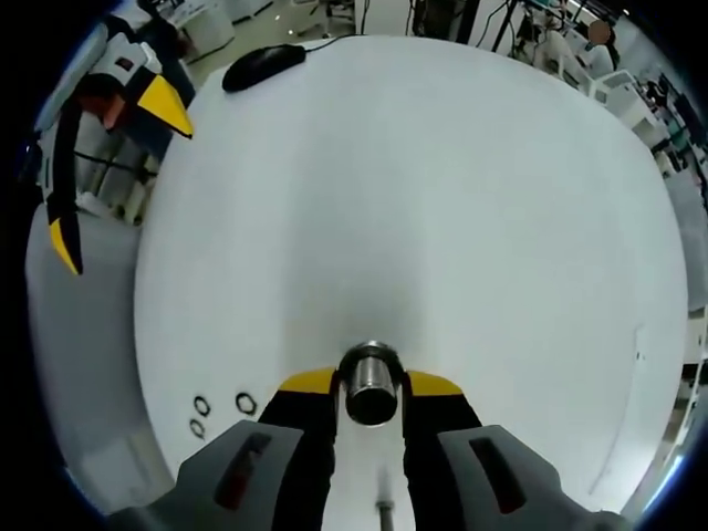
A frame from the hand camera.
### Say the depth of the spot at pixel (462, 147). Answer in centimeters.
16.6

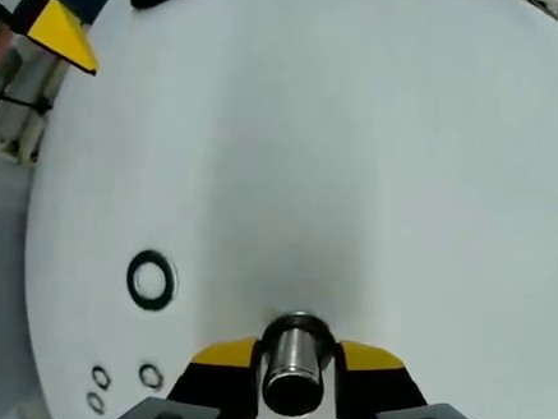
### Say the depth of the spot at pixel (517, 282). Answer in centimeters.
12.3

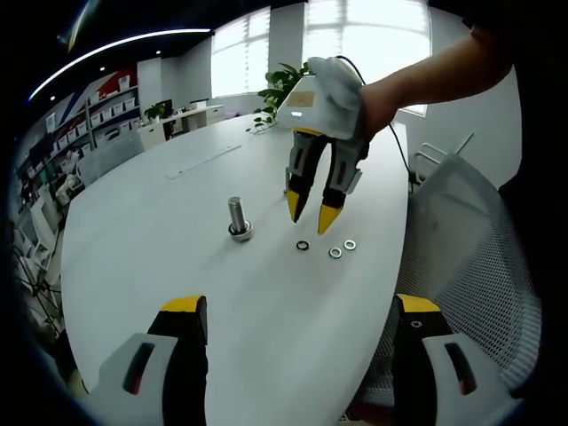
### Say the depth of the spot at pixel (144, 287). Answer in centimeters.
18.9

